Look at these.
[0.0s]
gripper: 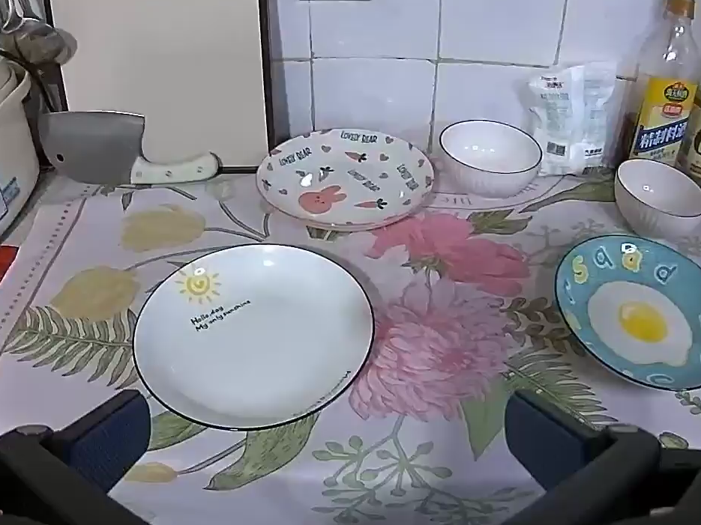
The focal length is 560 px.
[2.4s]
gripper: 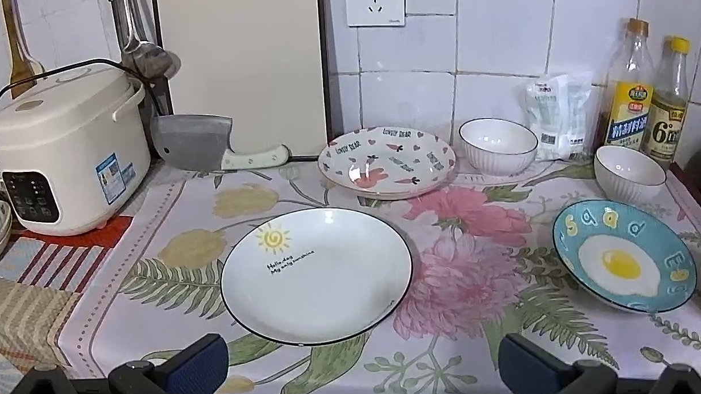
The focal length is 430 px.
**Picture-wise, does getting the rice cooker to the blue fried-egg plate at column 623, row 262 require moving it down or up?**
down

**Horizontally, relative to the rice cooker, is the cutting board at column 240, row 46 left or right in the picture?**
right

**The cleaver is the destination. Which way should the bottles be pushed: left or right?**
left

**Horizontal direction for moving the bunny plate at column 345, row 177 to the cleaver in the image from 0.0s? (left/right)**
left

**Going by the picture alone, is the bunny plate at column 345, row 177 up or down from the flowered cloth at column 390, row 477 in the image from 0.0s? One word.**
up

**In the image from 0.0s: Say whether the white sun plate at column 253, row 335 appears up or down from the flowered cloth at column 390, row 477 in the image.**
up

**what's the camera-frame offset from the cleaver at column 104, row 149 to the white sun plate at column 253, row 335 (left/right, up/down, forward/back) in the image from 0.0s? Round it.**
right: 21 cm / down: 21 cm / back: 18 cm

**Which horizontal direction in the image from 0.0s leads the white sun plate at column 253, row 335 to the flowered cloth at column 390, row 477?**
right

